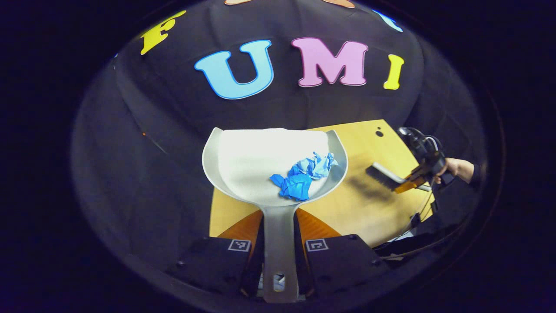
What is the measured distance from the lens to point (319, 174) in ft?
0.512

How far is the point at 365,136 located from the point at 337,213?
1.457 ft

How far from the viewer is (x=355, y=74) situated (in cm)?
38.2

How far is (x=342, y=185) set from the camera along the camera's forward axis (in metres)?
0.460

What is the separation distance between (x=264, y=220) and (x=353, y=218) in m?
0.405

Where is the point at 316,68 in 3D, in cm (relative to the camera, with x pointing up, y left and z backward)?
(36.8, -14.2, -38.3)

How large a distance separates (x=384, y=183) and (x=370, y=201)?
0.111m

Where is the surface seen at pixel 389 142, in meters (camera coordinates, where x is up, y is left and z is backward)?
(0.093, -0.560, -0.523)

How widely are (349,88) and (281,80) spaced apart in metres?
0.278

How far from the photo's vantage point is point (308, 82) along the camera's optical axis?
17.04 inches

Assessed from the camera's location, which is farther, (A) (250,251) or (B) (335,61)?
(B) (335,61)

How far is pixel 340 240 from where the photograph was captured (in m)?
0.068

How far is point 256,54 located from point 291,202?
0.468m

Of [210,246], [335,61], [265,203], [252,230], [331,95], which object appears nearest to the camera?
[210,246]

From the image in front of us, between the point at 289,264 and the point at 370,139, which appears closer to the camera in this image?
the point at 289,264

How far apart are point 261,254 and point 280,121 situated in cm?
56.3

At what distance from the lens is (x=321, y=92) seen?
1.533 ft

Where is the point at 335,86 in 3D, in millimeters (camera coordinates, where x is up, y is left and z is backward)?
(327, -233, -445)

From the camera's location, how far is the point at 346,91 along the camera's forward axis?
0.456 metres

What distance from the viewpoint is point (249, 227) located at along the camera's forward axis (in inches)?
3.92

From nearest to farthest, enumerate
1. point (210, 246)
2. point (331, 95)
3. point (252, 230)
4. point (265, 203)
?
1. point (210, 246)
2. point (252, 230)
3. point (265, 203)
4. point (331, 95)

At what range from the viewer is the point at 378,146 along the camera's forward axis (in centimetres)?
52.6

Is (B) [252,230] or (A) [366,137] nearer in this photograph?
(B) [252,230]
